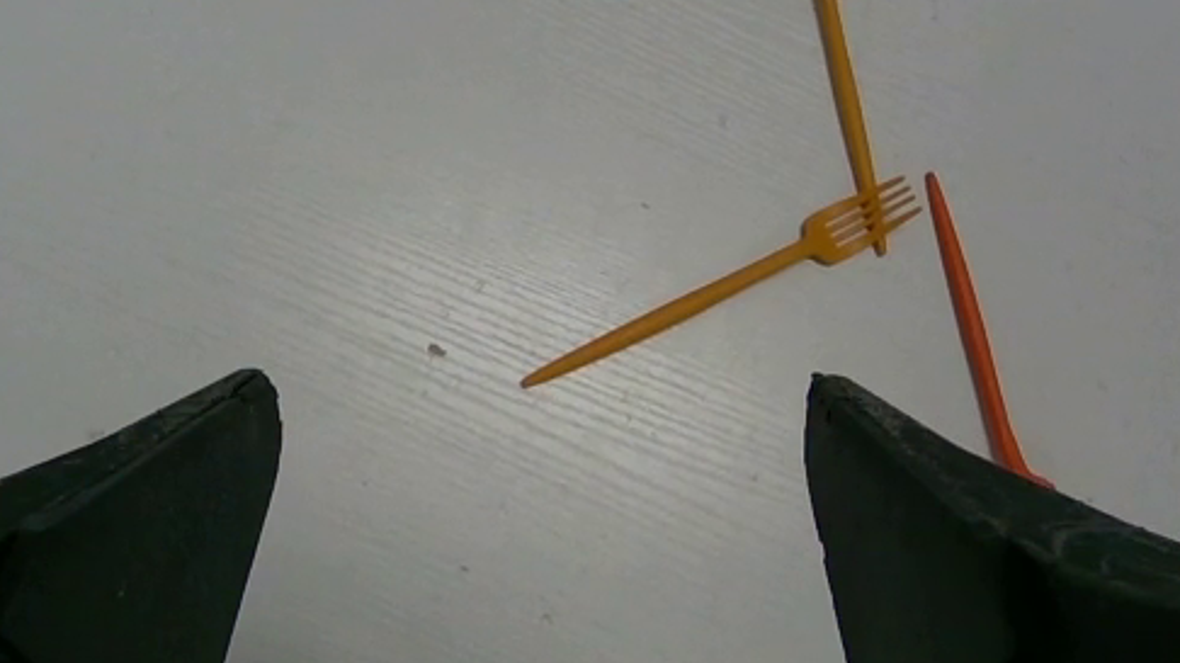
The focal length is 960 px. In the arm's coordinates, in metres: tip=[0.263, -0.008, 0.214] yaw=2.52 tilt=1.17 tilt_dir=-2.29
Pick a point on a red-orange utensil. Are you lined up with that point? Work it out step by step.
Red-orange utensil: at (965, 302)
Spot straight below the gripper: (428, 484)
Offset right in the image: about 0.219 m
Offset up in the image: about 0.078 m
Image right, in the arm's axes = (cos(yaw), sin(yaw)) = (cos(2.52), sin(2.52)) = (-0.813, 0.582)
Image up, in the arm's axes = (-sin(yaw), cos(yaw)) = (-0.582, -0.813)
Move = offset right * image right + offset up * image up = 0.219 * (-0.813, 0.582) + 0.078 * (-0.582, -0.813) = (-0.223, 0.064) m
Goal = tip + move = (0.263, -0.008) + (-0.223, 0.064) = (0.040, 0.056) m
Length of the move = sqrt((-0.223)^2 + 0.064^2) = 0.232 m
Lined up (within 0.02 m)? 0.232 >= 0.02, so no
